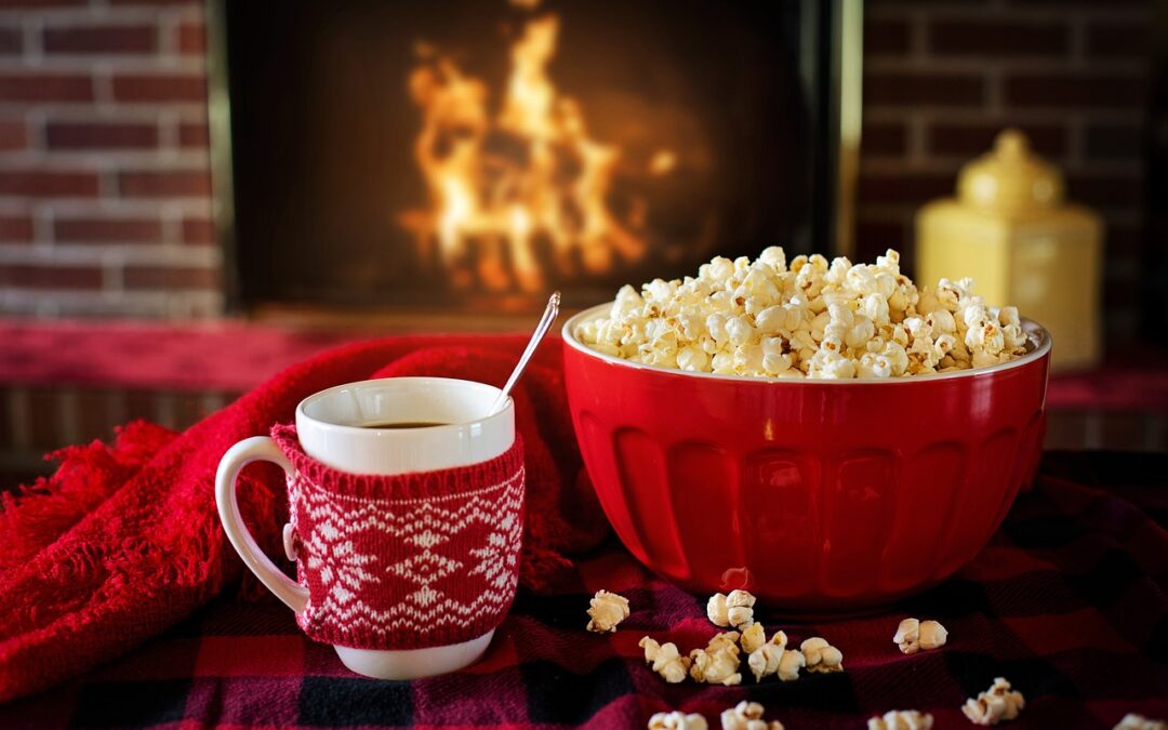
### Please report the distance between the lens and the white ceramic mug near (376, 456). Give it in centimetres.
72.4 cm.

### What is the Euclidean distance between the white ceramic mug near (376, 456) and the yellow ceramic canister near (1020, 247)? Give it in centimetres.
108.1 cm.

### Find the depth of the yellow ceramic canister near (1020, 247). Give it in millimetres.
1690 mm.

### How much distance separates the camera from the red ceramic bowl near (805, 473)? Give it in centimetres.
76.5 cm.

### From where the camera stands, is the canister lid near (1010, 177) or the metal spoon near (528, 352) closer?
The metal spoon.

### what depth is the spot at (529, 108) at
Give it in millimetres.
1898 mm.

